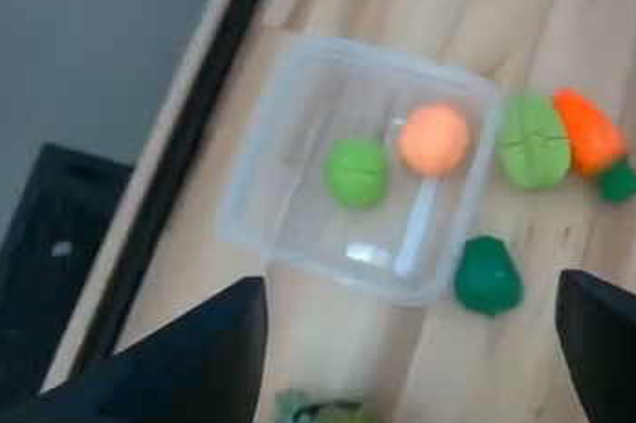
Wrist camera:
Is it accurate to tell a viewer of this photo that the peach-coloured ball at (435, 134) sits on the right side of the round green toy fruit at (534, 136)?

No.

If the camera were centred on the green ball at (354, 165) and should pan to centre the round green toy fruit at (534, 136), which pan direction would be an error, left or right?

Left.

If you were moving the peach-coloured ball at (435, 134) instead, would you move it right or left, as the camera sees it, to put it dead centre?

Left.

